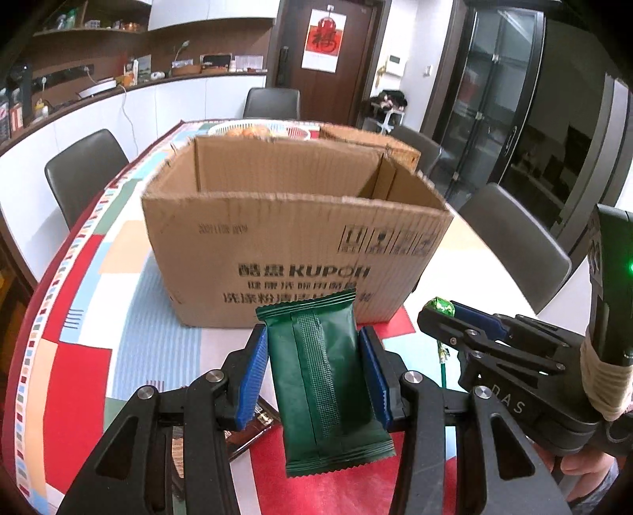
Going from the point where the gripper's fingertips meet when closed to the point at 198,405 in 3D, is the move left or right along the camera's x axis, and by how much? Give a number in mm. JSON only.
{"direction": "left", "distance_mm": 36}

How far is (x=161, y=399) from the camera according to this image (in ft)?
0.22

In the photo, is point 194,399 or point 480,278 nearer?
point 194,399

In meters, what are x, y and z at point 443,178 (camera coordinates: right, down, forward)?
(1.020, -0.719, 1.623)

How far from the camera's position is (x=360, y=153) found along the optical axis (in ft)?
0.90

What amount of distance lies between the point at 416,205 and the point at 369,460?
23.2 centimetres

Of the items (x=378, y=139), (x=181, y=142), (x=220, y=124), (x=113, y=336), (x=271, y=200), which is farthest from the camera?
(x=220, y=124)

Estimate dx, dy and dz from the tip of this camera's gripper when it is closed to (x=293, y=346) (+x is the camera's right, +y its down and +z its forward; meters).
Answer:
(-0.009, 0.002, -0.018)

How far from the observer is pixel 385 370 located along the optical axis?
0.08 metres

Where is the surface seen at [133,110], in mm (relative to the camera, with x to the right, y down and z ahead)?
(-1150, -1013, 975)

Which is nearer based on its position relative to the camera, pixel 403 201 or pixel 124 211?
pixel 403 201

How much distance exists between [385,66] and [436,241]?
2.41 m

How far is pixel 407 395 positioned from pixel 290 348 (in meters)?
0.06

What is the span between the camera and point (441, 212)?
0.18 meters

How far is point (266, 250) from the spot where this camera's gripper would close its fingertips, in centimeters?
7.9

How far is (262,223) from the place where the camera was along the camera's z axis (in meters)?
0.16

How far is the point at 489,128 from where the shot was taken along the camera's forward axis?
105.2 cm

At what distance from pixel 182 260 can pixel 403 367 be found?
17.2cm

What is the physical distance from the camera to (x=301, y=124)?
3.194ft

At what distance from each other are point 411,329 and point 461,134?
5.785 feet

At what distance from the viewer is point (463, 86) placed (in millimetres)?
1148

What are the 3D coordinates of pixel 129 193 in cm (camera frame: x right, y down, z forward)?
(-40.0, -16.5, 39.7)

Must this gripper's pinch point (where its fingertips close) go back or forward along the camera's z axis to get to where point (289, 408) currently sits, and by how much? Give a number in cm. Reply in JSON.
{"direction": "back", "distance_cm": 3.2}

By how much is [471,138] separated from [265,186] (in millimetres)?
1697

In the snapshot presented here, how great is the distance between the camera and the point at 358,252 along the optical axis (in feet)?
0.64

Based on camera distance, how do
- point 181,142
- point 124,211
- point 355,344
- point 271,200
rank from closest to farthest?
point 355,344
point 271,200
point 124,211
point 181,142

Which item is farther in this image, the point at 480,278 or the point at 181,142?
the point at 181,142
